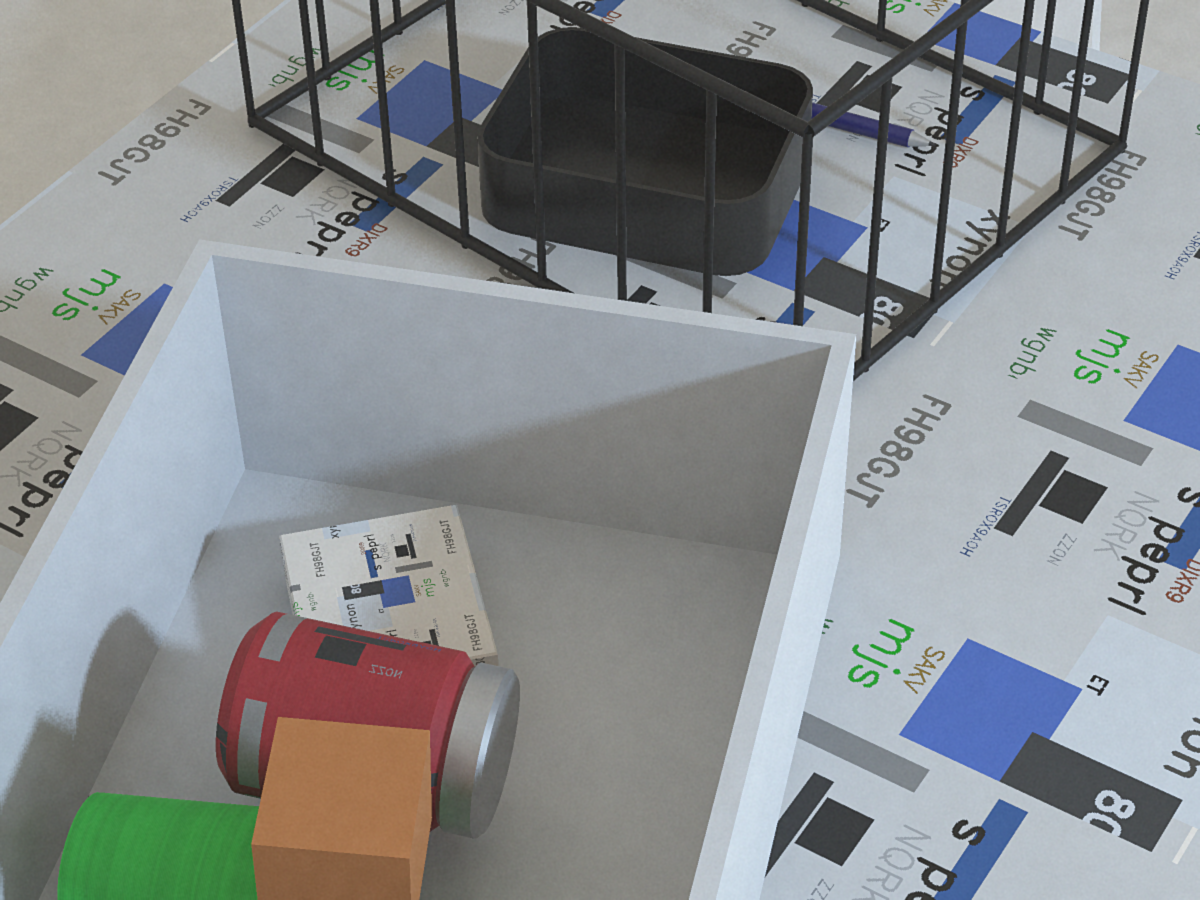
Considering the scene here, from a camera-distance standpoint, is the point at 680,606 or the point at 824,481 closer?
the point at 824,481

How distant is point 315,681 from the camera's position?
87.7 centimetres

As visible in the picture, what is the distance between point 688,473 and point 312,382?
0.512ft

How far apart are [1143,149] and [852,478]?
27.2 centimetres

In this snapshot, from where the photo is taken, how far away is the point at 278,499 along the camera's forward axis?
41.75 inches

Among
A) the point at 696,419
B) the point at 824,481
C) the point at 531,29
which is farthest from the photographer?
the point at 531,29

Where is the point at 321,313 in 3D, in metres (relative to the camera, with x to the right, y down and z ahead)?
(-0.109, -0.054, 1.000)

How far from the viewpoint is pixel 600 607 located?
3.328ft

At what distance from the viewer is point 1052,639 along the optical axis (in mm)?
1003

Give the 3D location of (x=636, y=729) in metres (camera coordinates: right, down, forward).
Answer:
(0.014, 0.106, 0.969)

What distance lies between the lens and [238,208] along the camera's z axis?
1205mm

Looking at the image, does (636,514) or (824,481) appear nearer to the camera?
(824,481)

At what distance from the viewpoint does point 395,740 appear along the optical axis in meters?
0.816

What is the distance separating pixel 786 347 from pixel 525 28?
40.9 centimetres

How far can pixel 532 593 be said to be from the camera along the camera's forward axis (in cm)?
102.0

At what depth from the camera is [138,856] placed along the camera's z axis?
0.858 m

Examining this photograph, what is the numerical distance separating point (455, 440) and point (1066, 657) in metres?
0.258
